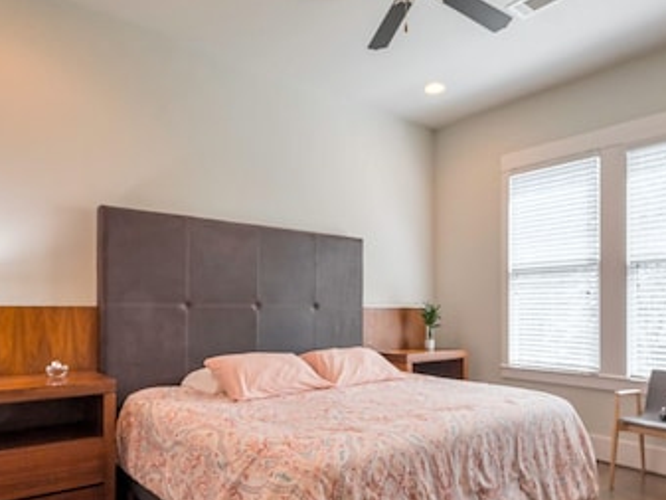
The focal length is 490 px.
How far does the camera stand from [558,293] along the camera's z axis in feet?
12.5

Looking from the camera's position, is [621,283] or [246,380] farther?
[621,283]

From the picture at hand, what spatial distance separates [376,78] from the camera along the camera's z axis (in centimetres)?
393

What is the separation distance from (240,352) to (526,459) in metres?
1.95

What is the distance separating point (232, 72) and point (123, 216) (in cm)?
140

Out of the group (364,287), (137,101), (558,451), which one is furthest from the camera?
(364,287)

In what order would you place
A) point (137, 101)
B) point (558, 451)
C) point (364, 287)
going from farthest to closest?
point (364, 287) → point (137, 101) → point (558, 451)

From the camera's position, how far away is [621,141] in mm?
3493

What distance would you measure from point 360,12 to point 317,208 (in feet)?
4.84

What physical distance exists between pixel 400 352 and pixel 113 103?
8.86ft

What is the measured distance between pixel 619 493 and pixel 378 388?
5.43 ft

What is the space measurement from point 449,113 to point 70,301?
345 centimetres

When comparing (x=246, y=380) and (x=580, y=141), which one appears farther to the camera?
(x=580, y=141)

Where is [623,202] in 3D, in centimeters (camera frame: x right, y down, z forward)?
(212, -33, 347)

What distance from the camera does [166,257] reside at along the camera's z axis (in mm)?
3095

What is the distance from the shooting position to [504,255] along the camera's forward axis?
13.8 feet

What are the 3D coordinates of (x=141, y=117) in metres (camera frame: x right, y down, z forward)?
(-1.20, -0.81, 3.31)

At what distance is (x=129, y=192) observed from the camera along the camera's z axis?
3.20m

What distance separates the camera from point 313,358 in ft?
10.6

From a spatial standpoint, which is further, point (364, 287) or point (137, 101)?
point (364, 287)

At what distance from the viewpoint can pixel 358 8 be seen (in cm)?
305

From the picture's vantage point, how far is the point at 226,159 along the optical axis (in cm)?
362

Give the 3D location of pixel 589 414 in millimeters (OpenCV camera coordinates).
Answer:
(1970, 1262, 3474)
